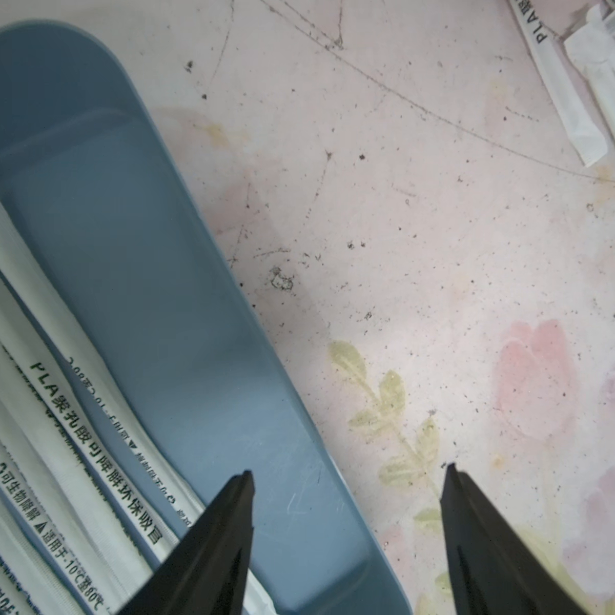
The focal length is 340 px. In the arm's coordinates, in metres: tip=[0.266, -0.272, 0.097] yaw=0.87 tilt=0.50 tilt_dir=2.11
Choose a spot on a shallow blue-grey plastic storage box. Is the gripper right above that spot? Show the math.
Shallow blue-grey plastic storage box: pixel (23, 109)
Spot straight below the gripper: (324, 408)
Offset right in the picture ≈ -0.119 m
Offset up in the picture ≈ 0.122 m
Picture right, in the arm's axes = (cos(yaw), sin(yaw)) = (cos(0.87), sin(0.87)) = (0.645, 0.764)
Picture up, in the arm's axes = (-sin(yaw), cos(yaw)) = (-0.764, 0.645)
Move = offset right * picture right + offset up * picture up = -0.119 * (0.645, 0.764) + 0.122 * (-0.764, 0.645) = (-0.170, -0.012) m
New position = tip + move = (0.266, -0.272) + (-0.170, -0.012) = (0.096, -0.284) m
Distance to move = sqrt((-0.170)^2 + (-0.012)^2) = 0.170 m
Lined up (within 0.02 m)? 0.170 >= 0.02, so no
